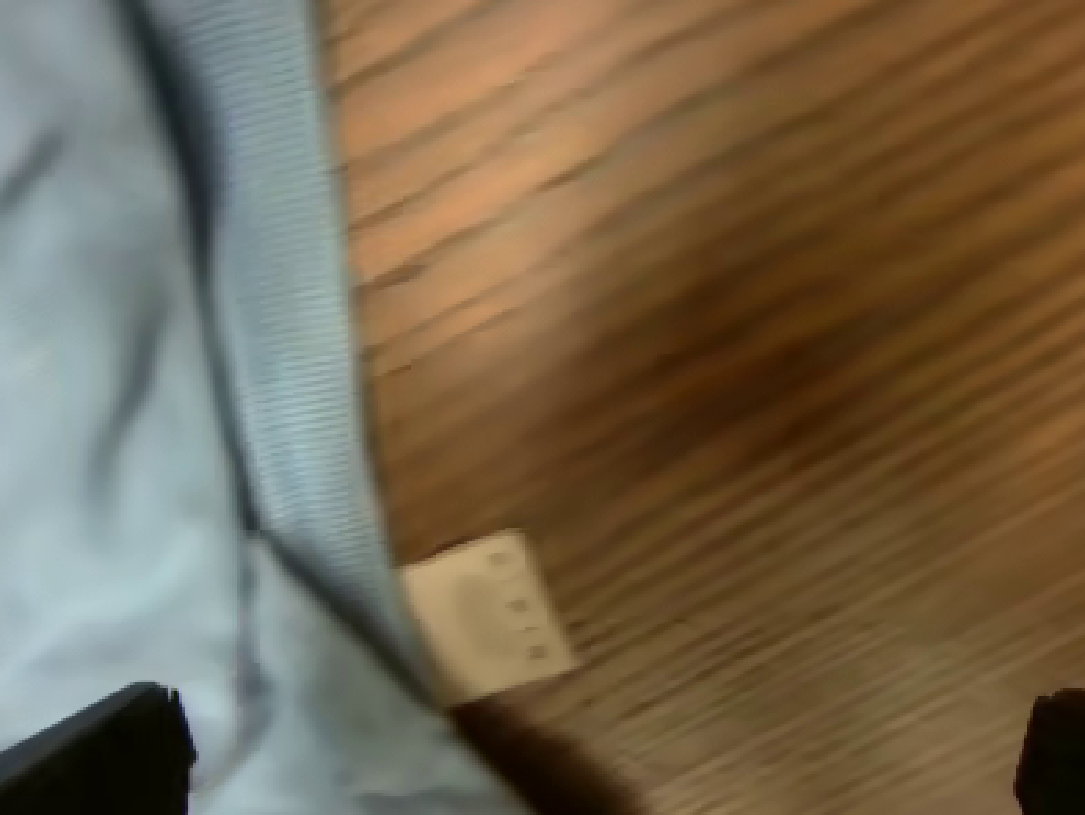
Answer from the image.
Which way must the wrinkled cloth at 9,551 move to reach the white label, left or right? Answer: right
Is the white label narrow enough to grasp if the fingers open to 0.4 in? Write 1 for yes and 0 for no. Answer: 0
